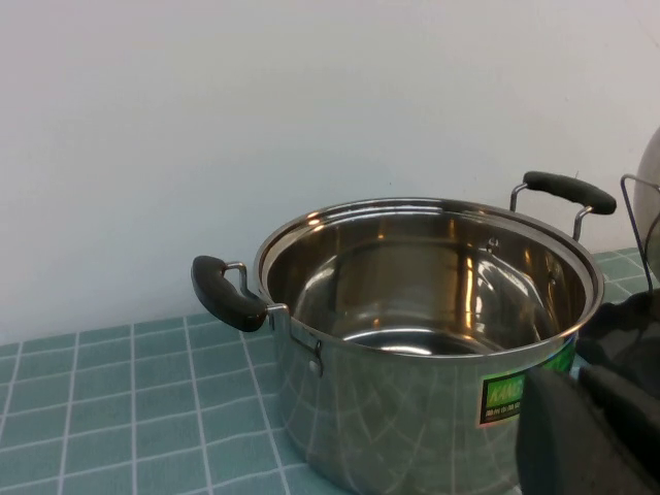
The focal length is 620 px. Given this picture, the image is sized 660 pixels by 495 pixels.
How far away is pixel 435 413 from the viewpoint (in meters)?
0.368

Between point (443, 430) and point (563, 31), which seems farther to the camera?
point (563, 31)

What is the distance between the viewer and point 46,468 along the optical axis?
0.453 metres

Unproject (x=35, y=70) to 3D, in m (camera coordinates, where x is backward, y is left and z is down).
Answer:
(-0.491, 0.227, -0.145)

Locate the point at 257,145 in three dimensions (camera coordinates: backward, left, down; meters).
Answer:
(-0.570, 0.063, -0.100)

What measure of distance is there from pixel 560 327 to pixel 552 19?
1.026 ft

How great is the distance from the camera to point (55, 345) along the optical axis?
23.34 inches

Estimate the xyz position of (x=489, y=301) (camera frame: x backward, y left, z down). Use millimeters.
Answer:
(-546, -142, 40)

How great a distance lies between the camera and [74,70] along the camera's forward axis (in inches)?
19.61

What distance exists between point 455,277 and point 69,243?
1.146ft

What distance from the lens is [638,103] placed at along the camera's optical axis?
0.668 metres

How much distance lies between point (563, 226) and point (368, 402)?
0.442 meters

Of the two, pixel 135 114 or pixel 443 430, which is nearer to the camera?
pixel 443 430

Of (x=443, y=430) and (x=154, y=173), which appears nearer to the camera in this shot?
(x=443, y=430)

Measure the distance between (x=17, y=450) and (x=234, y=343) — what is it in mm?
197

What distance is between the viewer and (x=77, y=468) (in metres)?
0.452

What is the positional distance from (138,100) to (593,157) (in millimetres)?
477

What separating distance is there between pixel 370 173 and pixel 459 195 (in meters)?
0.108

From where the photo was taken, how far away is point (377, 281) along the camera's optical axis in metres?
0.570

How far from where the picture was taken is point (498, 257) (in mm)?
534

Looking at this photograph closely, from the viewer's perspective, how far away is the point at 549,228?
0.488 m
